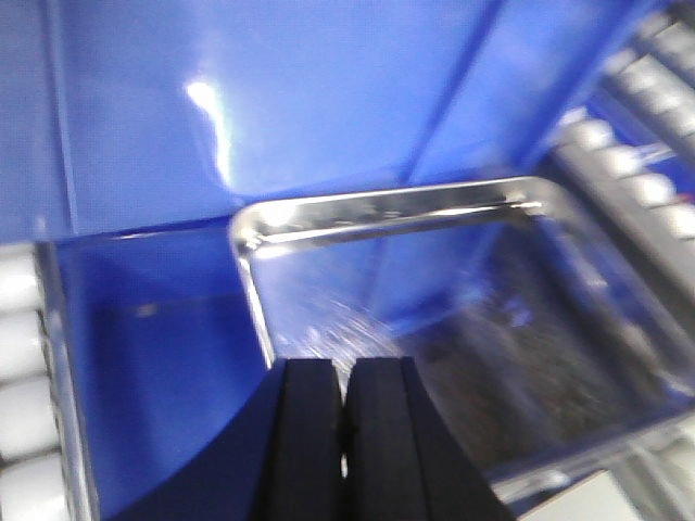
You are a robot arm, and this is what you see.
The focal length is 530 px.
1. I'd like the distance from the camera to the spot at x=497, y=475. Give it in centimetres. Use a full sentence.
From the lens, the spot at x=497, y=475 is about 30.3 centimetres away.
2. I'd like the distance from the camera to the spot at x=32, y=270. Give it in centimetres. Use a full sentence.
From the lens, the spot at x=32, y=270 is about 28.2 centimetres away.
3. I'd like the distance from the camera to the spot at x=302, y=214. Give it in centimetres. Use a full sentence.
From the lens, the spot at x=302, y=214 is about 32.0 centimetres away.
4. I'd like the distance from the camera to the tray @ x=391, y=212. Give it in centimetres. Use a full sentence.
From the lens, the tray @ x=391, y=212 is about 35.1 centimetres away.
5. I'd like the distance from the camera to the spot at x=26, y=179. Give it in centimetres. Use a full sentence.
From the lens, the spot at x=26, y=179 is about 22.9 centimetres away.
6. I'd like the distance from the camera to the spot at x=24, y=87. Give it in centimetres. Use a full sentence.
From the lens, the spot at x=24, y=87 is about 19.7 centimetres away.
